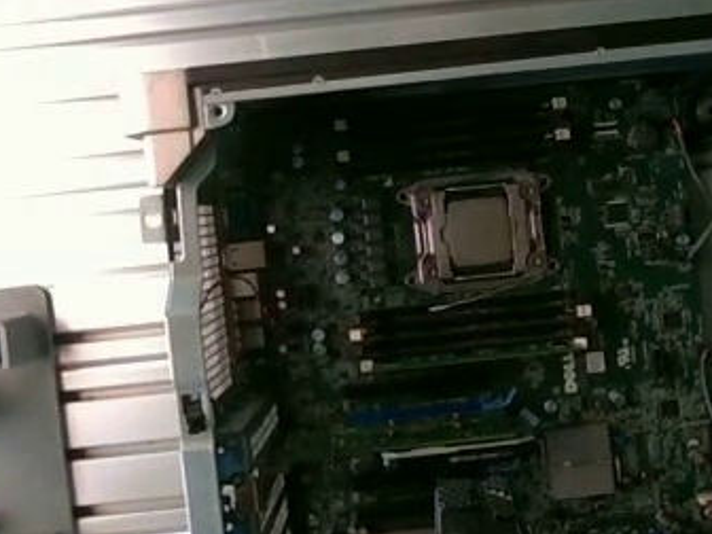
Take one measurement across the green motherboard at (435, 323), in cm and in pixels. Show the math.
True size ≈ 30.0 cm
Edge pixels: (244, 345), (697, 294)
Size in pixels = √((697 - 244)² + (345 - 294)²) = 456 px
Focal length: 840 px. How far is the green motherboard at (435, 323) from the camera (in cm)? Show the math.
Distance from the camera = focal length × true size / size in pixels = 840 × 30.0 / 456 = 55.3 cm
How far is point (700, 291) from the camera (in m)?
0.560
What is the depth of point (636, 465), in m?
0.556
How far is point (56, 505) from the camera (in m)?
0.562
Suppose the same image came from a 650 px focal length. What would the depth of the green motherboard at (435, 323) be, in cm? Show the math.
Distance from the camera = focal length × true size / size in pixels = 650 × 30.0 / 456 = 42.8 cm
